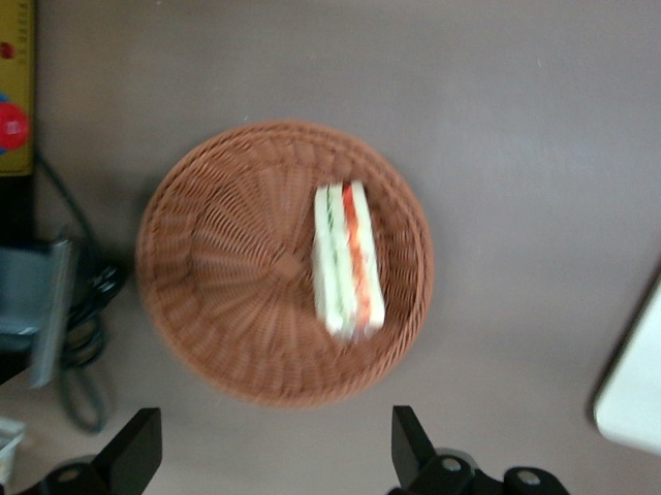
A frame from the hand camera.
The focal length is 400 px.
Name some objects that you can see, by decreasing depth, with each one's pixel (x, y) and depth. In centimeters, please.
- white rectangular object: [627, 409]; 47.1 cm
- brown wicker basket: [224, 240]; 42.5 cm
- sandwich: [349, 300]; 33.5 cm

